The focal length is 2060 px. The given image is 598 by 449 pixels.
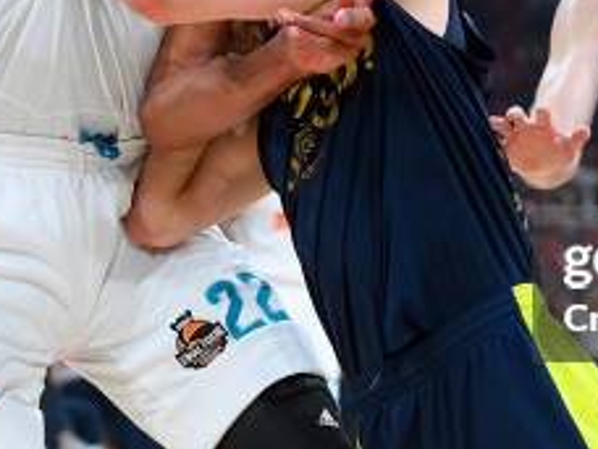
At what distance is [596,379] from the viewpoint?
145 inches

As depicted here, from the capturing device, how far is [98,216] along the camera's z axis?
4408 millimetres

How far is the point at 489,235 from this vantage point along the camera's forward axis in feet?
12.2

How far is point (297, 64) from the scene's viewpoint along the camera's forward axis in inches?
146

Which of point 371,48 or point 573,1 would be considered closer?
point 371,48

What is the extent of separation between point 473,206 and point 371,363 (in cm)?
34

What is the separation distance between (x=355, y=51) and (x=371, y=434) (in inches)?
27.0

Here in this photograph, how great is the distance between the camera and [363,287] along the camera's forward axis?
146 inches

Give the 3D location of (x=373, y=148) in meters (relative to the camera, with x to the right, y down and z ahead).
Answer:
(0.14, -0.14, 3.76)

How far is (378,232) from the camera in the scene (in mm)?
3703

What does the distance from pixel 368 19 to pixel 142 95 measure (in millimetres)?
943

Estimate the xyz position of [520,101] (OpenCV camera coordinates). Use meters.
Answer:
(2.84, -1.58, 26.35)

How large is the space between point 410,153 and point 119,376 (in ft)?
3.42

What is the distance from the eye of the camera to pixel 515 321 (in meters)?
3.65

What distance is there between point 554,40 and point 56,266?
138cm

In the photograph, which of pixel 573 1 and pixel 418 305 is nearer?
pixel 418 305

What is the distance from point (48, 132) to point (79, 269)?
31 cm

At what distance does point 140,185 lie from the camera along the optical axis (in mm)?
4463

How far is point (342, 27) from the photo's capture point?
3.64 meters

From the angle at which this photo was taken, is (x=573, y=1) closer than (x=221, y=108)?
No

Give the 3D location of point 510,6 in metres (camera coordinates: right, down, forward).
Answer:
(3.01, -3.11, 29.28)
